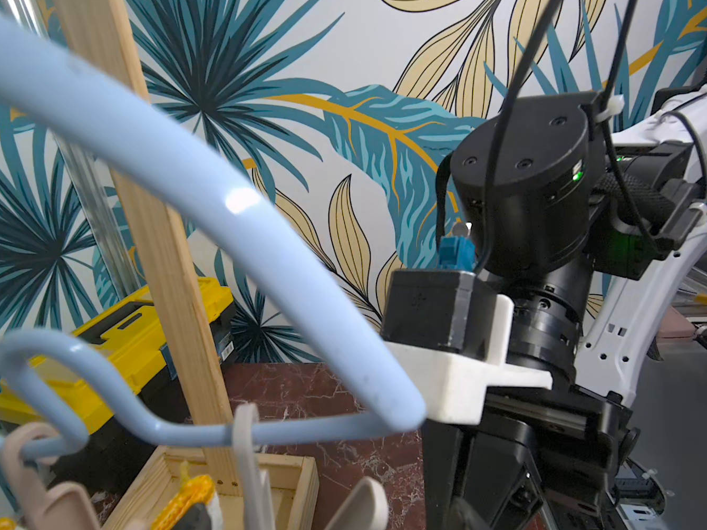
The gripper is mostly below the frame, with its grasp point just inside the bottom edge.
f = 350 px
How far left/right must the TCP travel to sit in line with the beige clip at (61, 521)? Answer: For the beige clip at (61, 521): 73 mm to the left.
